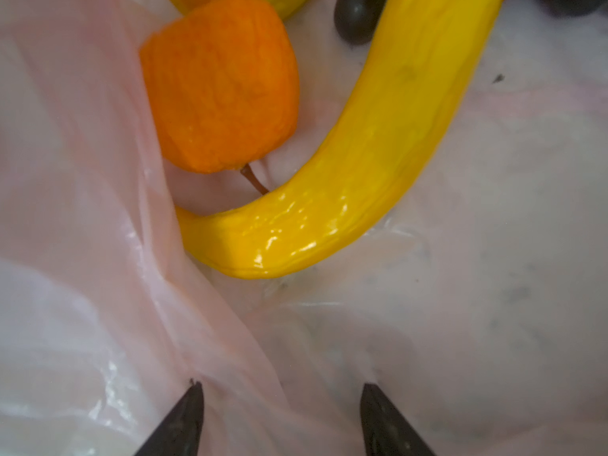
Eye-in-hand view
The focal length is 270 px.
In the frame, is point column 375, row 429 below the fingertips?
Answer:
Yes.
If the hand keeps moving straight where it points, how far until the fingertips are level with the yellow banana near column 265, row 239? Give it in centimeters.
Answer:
Around 2.2 centimeters to go.
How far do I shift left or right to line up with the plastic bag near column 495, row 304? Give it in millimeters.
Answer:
From here, 80 millimeters right.
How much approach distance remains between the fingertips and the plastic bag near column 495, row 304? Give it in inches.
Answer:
That'd be 0.7 inches.
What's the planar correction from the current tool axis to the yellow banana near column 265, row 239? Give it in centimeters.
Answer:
It's 0.5 centimeters left and 4.8 centimeters up.
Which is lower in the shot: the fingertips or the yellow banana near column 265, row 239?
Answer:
In the shot, the fingertips appear lower than the yellow banana near column 265, row 239.
